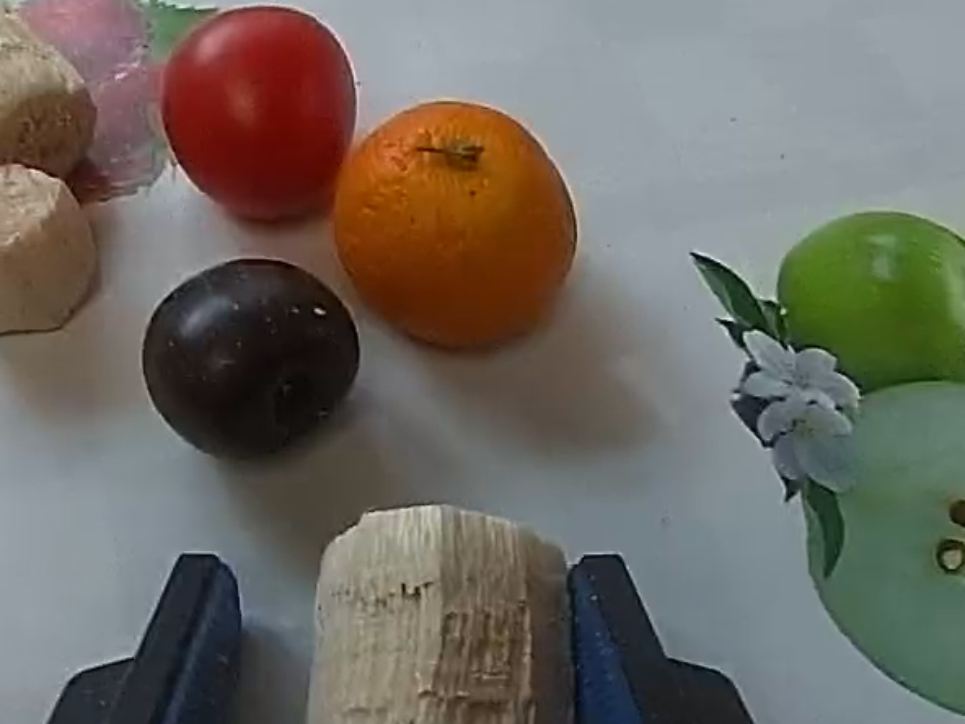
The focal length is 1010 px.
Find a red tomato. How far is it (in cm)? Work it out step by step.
Location: (261, 88)
Opposite edges: (257, 7), (257, 220)
Apparent size = 220 - 7 = 213 px
Actual size ~ 3.4 cm
Distance from the camera = focal length * actual size / apparent size = 1010 * 3.4 / 213 = 16.1 cm
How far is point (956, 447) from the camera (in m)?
0.144
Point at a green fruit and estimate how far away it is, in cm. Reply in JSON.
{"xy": [957, 507], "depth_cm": 13.8}
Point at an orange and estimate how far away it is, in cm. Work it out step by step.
Location: (450, 220)
Opposite edges: (382, 122), (527, 329)
Apparent size = sqrt((527 - 382)**2 + (329 - 122)**2) = 253 px
Actual size ~ 3.6 cm
Distance from the camera = focal length * actual size / apparent size = 1010 * 3.6 / 253 = 14.4 cm
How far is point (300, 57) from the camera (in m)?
0.150
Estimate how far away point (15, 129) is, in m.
0.150
